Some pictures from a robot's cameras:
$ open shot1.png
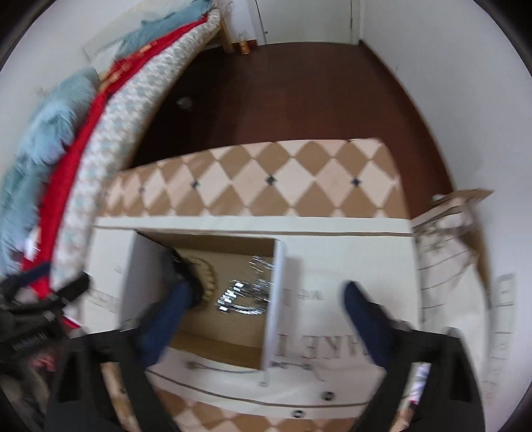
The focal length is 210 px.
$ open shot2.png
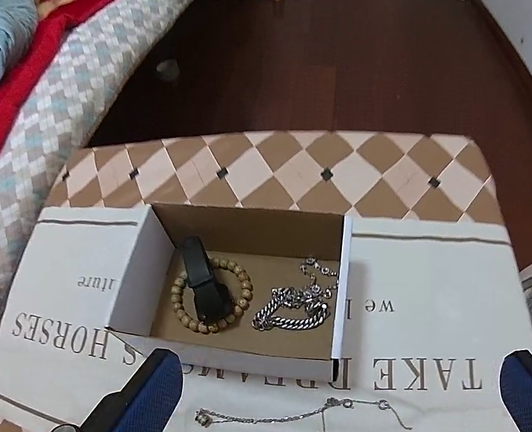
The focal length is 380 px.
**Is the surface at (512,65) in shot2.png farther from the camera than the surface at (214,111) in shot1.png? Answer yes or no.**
Yes.

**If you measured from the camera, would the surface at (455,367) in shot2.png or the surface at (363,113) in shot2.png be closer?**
The surface at (455,367) in shot2.png.

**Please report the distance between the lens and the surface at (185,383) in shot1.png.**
20 cm.

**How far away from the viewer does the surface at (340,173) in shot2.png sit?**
41 cm.

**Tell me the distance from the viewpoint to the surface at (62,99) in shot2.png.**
60 cm.

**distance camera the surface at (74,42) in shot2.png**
69 cm.

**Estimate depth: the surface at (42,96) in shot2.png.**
60 cm.

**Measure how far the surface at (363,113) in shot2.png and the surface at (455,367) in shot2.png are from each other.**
99 cm.

